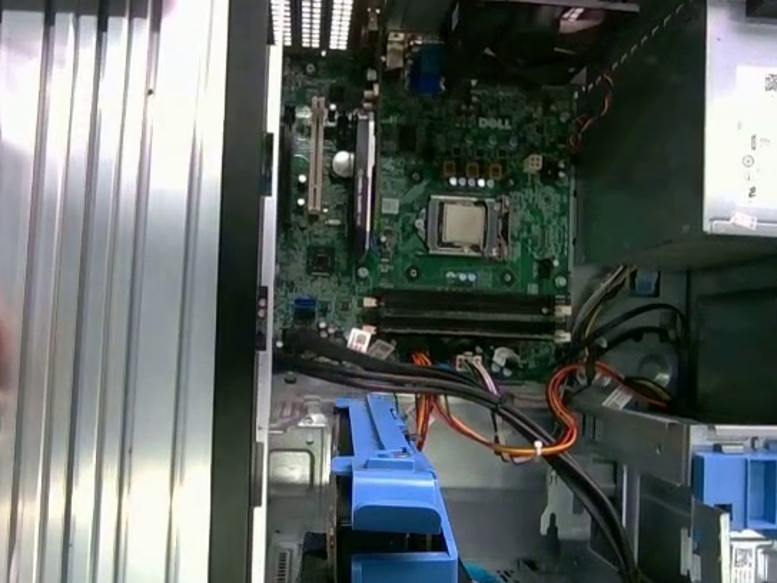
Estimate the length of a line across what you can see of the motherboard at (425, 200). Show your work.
Physical size ≈ 22.2 cm
Opposite edges: (420, 350), (432, 45)
Size in pixels = sqrt((432 - 420)^2 + (350 - 45)^2) = 305 px
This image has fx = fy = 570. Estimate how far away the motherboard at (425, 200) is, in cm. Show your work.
Depth = focal length * physical size / size in pixels = 570 * 22.2 / 305 = 41.5 cm
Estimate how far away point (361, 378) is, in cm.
36.2
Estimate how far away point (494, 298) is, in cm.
43.5
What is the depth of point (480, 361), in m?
0.42
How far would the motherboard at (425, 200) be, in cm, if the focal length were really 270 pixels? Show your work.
Depth = focal length * physical size / size in pixels = 270 * 22.2 / 305 = 19.7 cm
